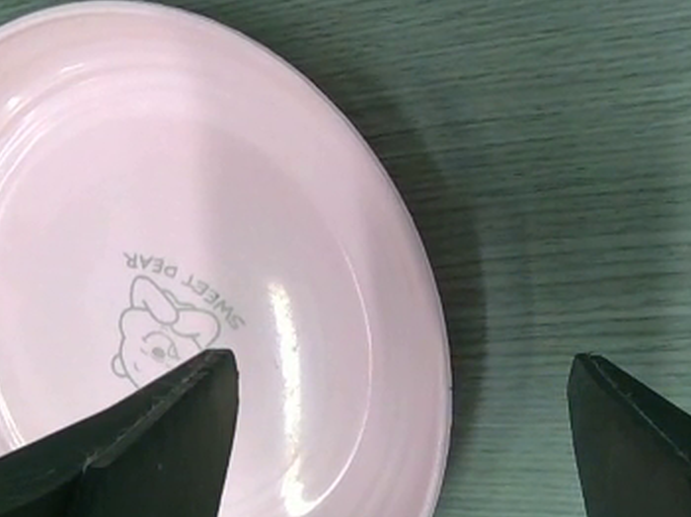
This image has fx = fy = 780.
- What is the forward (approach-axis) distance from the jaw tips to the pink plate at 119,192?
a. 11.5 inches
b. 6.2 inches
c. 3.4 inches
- c. 3.4 inches
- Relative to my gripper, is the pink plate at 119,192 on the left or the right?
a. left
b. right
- a. left
